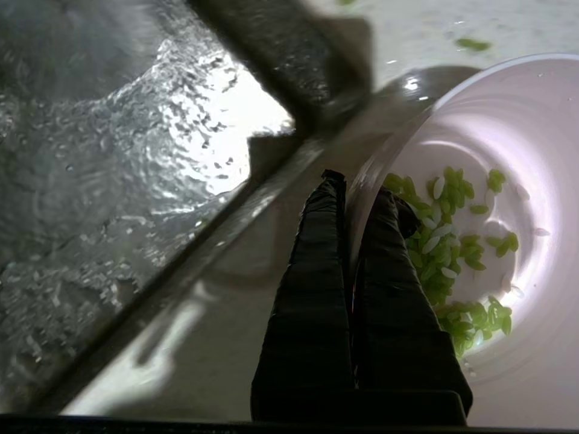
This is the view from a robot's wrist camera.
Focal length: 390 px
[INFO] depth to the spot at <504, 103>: 15 cm
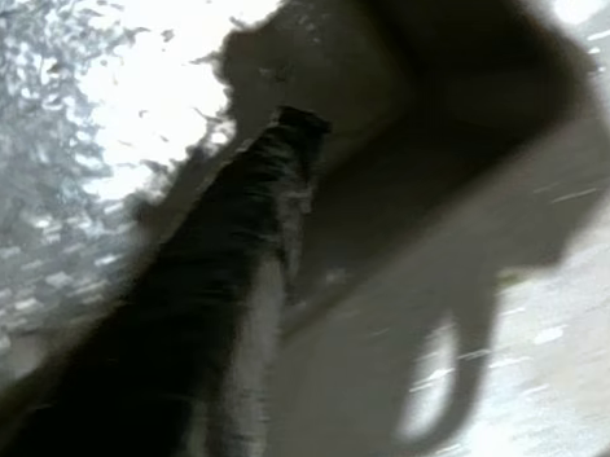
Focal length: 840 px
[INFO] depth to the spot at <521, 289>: 28 cm
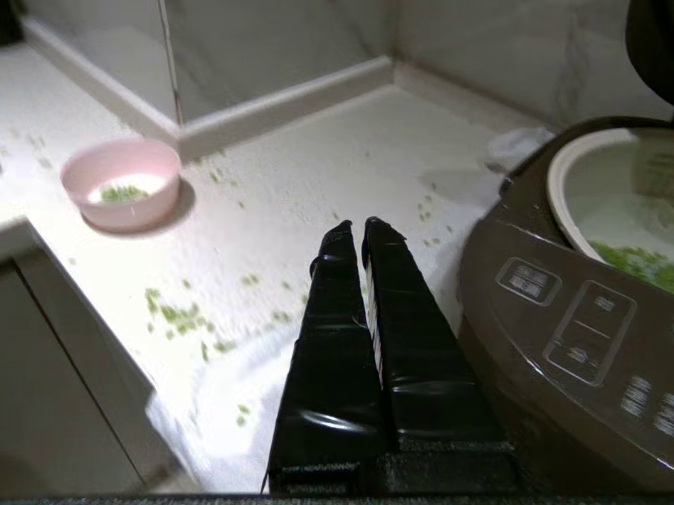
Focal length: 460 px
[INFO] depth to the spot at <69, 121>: 62 cm
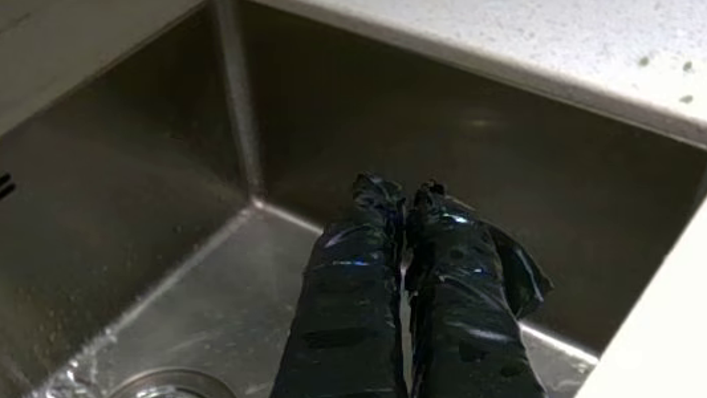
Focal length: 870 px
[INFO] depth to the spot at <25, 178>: 58 cm
